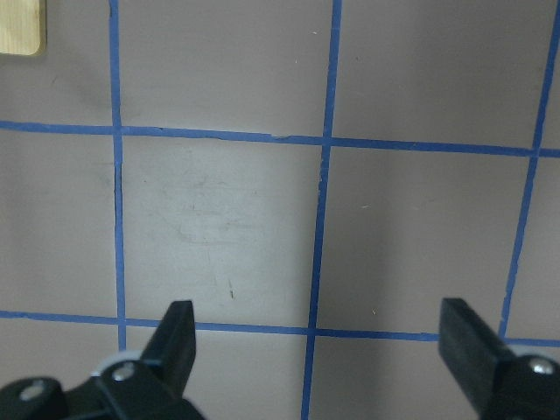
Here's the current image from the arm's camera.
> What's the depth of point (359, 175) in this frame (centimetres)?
47.6
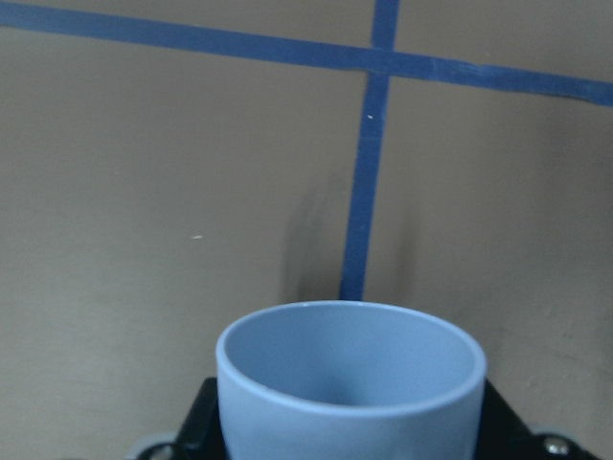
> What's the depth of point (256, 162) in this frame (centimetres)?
18.3
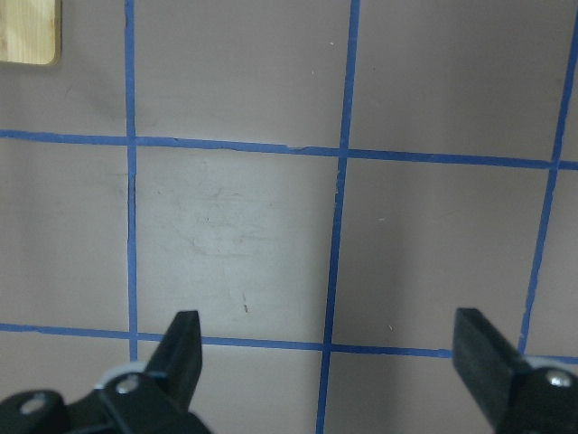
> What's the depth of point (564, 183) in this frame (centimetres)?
48.1
